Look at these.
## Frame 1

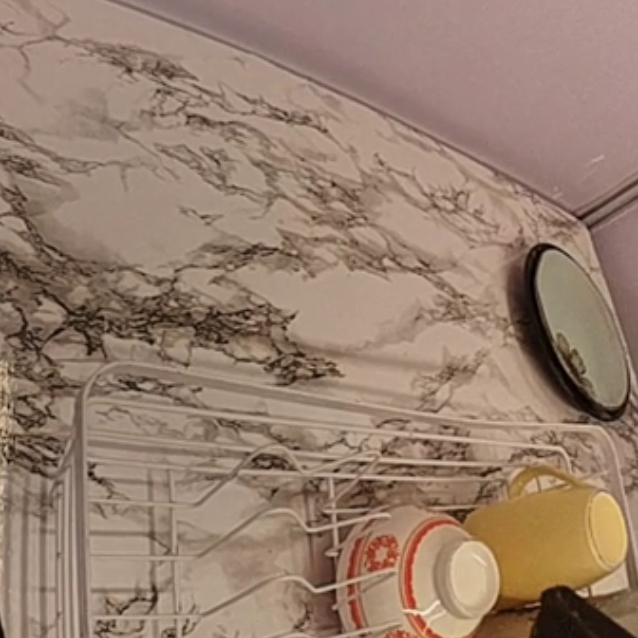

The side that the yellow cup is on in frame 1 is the right.
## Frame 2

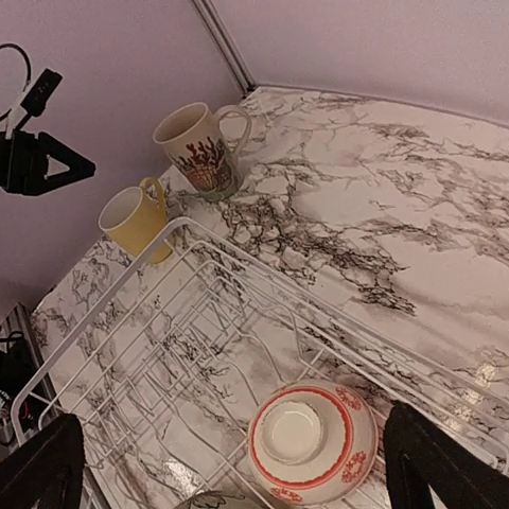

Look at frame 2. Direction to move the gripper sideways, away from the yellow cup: right.
